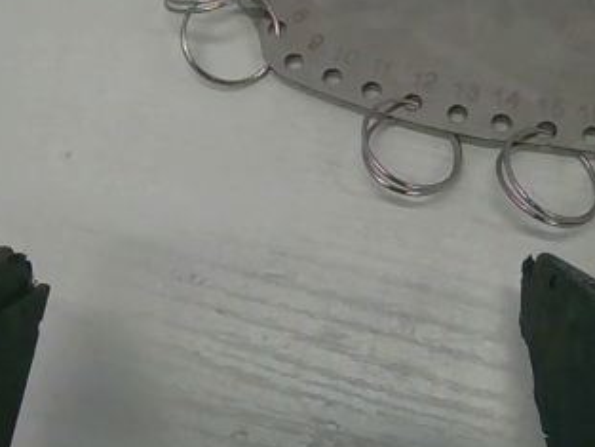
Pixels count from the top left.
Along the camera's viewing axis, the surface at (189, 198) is seven inches out.
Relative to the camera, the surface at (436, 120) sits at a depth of seven inches.
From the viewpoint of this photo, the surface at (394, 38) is seven inches away.
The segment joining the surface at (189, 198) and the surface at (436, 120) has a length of two inches.
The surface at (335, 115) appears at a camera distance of seven inches.
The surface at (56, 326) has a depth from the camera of seven inches.
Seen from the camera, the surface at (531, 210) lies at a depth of seven inches.
